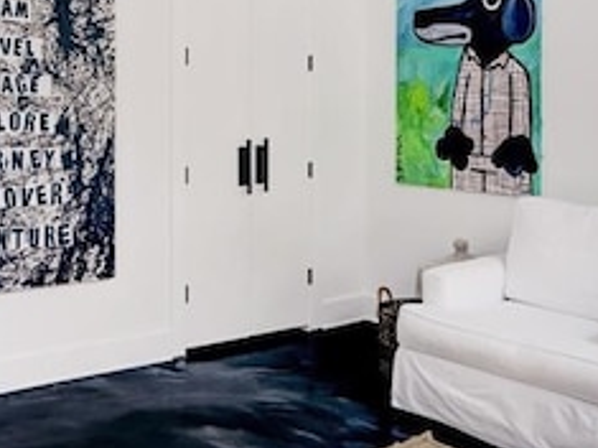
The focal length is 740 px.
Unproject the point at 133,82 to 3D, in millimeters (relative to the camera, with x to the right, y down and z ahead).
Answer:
(-887, -751, 3817)

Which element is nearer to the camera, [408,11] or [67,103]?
[67,103]

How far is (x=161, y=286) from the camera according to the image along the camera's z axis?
408 cm

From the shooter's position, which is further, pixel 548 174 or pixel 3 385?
pixel 548 174

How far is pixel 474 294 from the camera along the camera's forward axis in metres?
3.76

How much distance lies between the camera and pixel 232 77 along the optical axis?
4.28 metres

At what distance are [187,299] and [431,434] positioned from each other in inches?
56.5

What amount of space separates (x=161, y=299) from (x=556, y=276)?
191 cm

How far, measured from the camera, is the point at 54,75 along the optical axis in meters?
3.47

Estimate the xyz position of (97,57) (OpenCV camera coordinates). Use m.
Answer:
(-1.03, -0.85, 3.63)

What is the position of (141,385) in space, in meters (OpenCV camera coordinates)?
(-0.81, 0.80, 3.76)

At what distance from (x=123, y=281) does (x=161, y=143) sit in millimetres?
767

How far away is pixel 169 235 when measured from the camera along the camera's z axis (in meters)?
4.08

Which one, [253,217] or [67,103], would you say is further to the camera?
[253,217]

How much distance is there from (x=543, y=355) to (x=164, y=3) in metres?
2.43

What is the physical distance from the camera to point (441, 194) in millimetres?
4718

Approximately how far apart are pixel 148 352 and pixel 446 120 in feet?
7.16

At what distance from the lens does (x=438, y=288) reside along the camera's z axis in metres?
3.63

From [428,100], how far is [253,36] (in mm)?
1125

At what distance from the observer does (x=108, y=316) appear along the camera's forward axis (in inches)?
152

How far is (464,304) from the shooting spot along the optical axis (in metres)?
3.71
